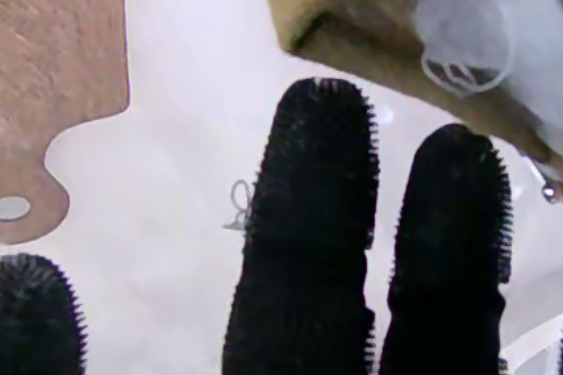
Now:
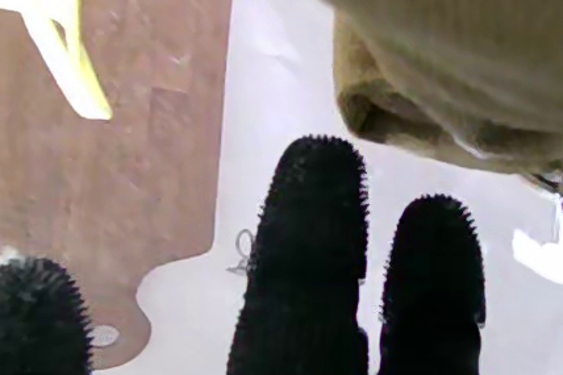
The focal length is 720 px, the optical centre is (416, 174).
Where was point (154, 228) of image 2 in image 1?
[54, 85]
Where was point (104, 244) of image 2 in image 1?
out of view
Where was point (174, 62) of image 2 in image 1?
out of view
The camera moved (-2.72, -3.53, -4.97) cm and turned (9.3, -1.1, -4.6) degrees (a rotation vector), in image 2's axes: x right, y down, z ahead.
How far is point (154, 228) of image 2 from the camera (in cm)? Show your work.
In image 1: (54, 85)
Lens distortion: small
Corrected for the turn = (54, 85) rotated by (-9.3, 1.1, 4.6) degrees = (78, 175)
Shift in x = 78 - 154 = -76 px
Pixels from centre = 78 - 416 = -338 px
Depth = (focal length × move right - pixels from centre × move ahead) / shift = (720 × (-2.72) - (-338) × (-4.97)) / (-76) = (-1958.4 - 1679.86) / (-76) = -3638.26 / (-76) = 47.9 cm
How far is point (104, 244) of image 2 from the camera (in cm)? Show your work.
In image 1: out of view, so can't triangulate
Depth by eye ≈ 45.5 cm
